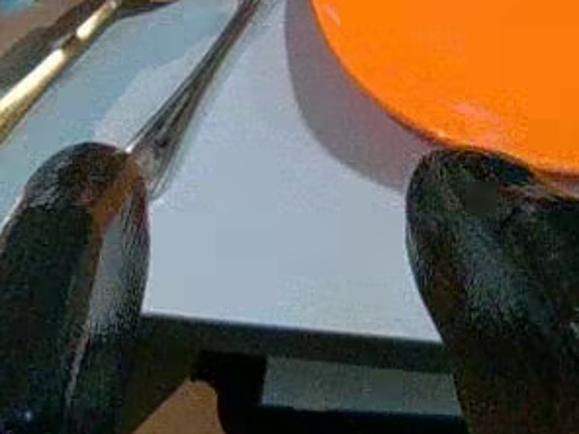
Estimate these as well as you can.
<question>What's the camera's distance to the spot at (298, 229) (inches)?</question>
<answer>approximately 9.1 inches</answer>
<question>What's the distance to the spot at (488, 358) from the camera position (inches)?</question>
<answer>approximately 3.3 inches</answer>
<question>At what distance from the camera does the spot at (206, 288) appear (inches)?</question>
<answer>approximately 8.7 inches</answer>
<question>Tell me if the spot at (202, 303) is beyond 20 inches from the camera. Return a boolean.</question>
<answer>false</answer>
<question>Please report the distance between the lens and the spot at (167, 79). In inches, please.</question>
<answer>approximately 11.1 inches</answer>
